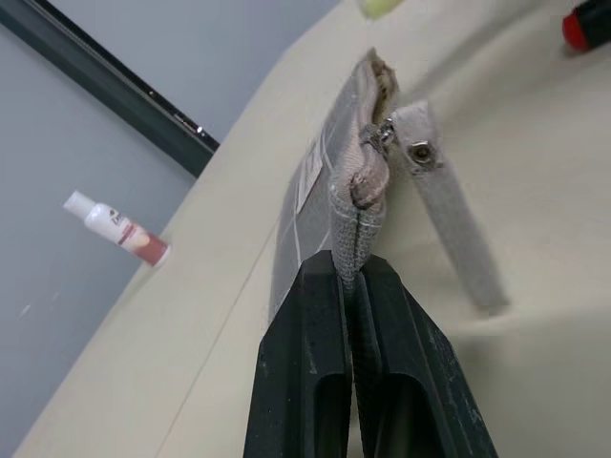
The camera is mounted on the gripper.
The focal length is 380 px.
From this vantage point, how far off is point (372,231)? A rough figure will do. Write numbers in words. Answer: Eight centimetres
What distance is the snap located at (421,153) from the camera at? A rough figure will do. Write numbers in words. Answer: Eight centimetres
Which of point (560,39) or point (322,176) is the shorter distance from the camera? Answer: Point (322,176)
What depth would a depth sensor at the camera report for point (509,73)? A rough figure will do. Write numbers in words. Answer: Twenty centimetres
